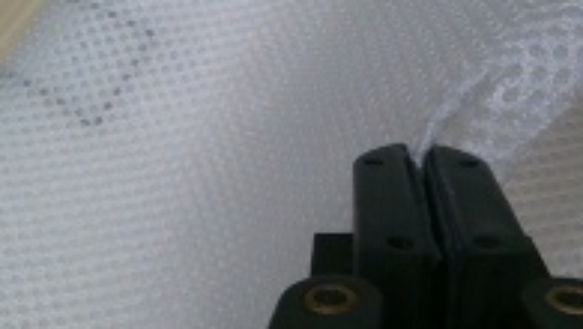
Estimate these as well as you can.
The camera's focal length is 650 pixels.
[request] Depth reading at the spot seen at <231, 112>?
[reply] 19.3 centimeters.
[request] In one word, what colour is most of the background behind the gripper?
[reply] white
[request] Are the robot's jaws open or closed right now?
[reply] closed or nearly closed
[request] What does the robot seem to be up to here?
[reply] handling white mesh material
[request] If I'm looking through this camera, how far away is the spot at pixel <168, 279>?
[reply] 17.7 centimeters.
